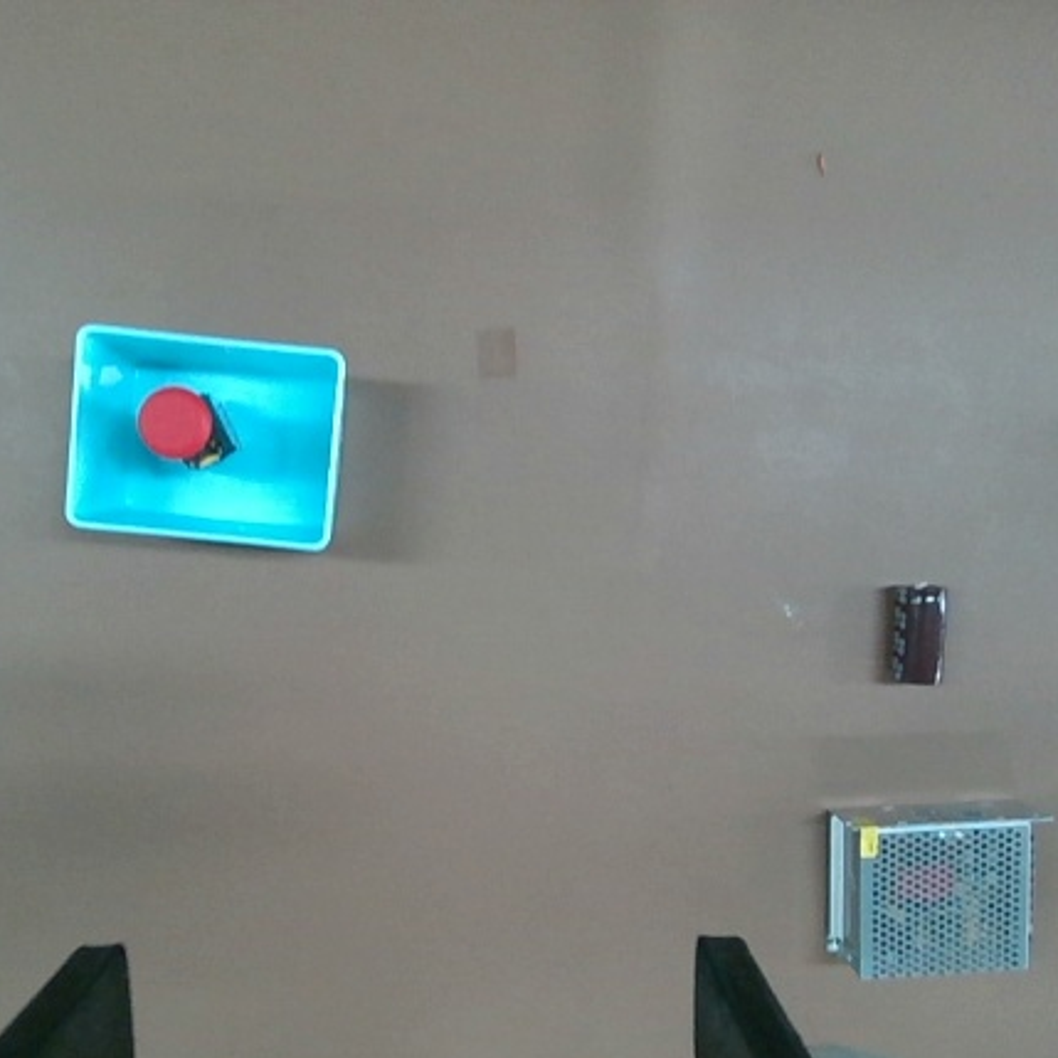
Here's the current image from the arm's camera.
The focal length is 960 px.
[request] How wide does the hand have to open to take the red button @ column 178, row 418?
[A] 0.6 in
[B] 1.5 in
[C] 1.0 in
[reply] [B]
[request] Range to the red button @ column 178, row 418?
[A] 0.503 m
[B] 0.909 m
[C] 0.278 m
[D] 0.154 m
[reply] [A]
